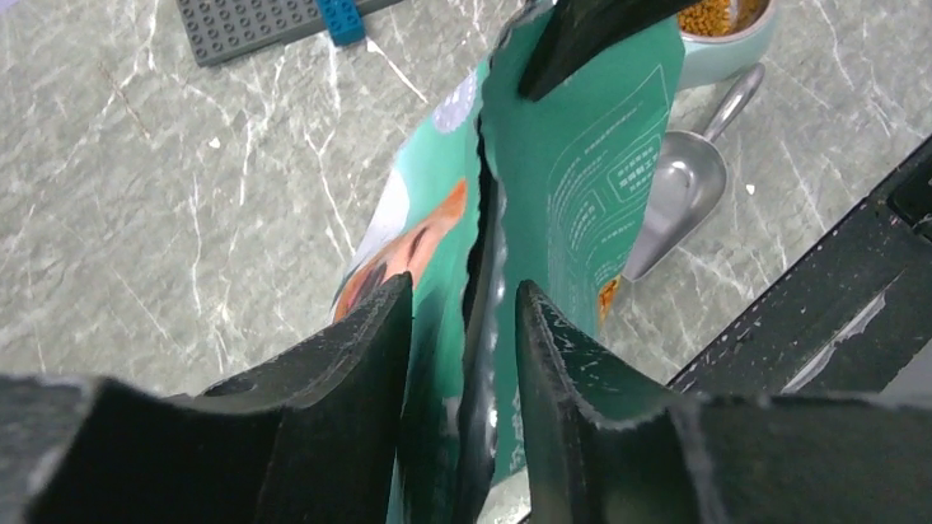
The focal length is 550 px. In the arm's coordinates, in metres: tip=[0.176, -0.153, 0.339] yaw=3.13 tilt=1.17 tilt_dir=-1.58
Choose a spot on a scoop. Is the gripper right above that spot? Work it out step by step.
Scoop: at (692, 173)
Going straight down, the gripper lands at: (480, 351)
Offset right in the image ≈ 0.191 m
Offset up in the image ≈ 0.160 m
Image right, in the arm's axes = (cos(yaw), sin(yaw)) = (cos(3.13), sin(3.13)) = (-1.000, 0.012)
Image up, in the arm's axes = (-sin(yaw), cos(yaw)) = (-0.012, -1.000)
Move = offset right × image right + offset up × image up = 0.191 × (-1.000, 0.012) + 0.160 × (-0.012, -1.000) = (-0.193, -0.158) m
New position = tip + move = (0.176, -0.153) + (-0.193, -0.158) = (-0.017, -0.311) m
Distance to move = √((-0.193)² + (-0.158)²) = 0.249 m
Lined up (within 0.02 m)? 0.249 ≥ 0.02, so no
